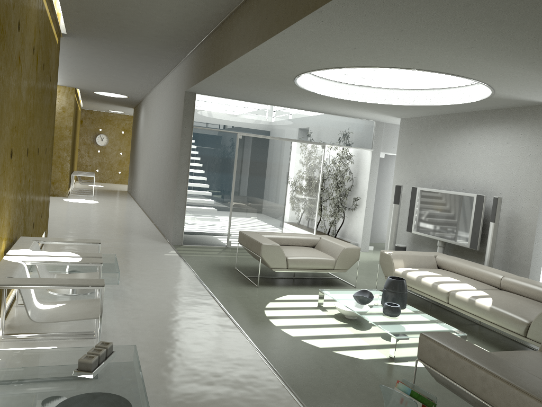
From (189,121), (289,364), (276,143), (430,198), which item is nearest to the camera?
(289,364)

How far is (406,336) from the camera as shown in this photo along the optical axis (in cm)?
413

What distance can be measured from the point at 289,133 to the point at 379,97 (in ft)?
7.09

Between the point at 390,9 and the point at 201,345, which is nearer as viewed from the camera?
the point at 390,9

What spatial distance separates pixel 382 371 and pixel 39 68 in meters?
4.67

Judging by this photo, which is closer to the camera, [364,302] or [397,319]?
[397,319]

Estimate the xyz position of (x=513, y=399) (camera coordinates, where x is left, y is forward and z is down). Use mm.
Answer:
(-1240, 2399, 1002)

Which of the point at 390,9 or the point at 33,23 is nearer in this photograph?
the point at 390,9

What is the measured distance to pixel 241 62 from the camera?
5344 millimetres

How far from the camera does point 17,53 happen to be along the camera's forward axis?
12.2 ft

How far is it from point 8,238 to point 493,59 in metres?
4.44

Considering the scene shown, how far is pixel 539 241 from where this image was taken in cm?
602

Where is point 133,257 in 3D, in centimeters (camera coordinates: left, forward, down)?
(207, 704, 81)

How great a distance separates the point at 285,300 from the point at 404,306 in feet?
4.52

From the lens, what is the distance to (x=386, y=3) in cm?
311

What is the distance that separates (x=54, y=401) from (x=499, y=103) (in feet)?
20.0

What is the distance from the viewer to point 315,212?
9246 millimetres

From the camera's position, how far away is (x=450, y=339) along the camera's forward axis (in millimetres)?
2996

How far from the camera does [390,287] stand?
16.3 ft

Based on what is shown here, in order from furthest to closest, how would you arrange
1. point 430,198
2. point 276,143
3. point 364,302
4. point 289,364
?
1. point 276,143
2. point 430,198
3. point 364,302
4. point 289,364

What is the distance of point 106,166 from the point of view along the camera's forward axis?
868 inches

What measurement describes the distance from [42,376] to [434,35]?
3.56 m

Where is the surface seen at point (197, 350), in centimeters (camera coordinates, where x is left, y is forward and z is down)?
(60, 385, 121)
